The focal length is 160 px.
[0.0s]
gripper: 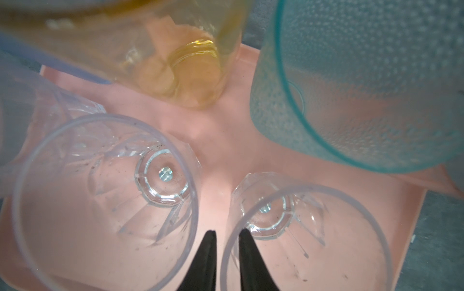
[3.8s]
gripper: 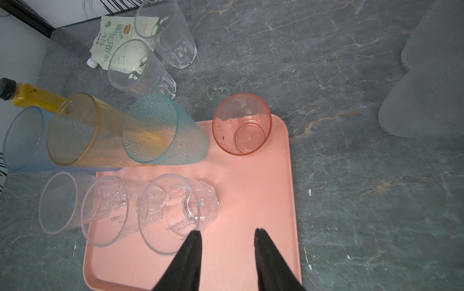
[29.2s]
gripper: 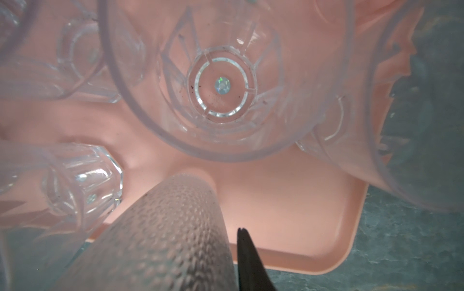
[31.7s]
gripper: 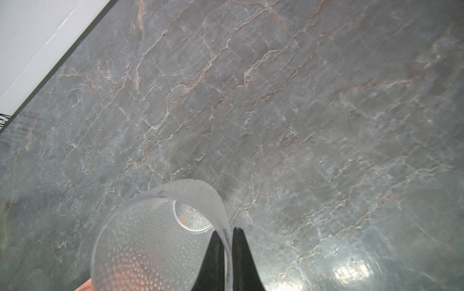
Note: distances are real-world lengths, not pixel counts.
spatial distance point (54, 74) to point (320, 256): 41.1 centimetres
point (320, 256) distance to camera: 14.0 centimetres
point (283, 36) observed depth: 15.0 centimetres
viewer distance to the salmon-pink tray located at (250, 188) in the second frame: 25.3 centimetres
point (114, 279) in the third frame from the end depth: 29.3 centimetres
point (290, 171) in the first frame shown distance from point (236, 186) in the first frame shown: 5.7 centimetres
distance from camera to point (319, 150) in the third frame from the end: 23.9 centimetres
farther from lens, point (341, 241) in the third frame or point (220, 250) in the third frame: point (341, 241) in the third frame
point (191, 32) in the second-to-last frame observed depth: 13.6 centimetres
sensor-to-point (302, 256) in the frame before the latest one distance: 16.2 centimetres
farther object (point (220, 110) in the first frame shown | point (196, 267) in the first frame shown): point (220, 110) in the first frame shown
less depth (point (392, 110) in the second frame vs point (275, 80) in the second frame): point (392, 110) in the second frame
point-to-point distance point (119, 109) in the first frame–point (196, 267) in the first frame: 15.4 centimetres
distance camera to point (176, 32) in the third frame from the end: 28.5 centimetres
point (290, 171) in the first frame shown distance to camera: 16.7 centimetres
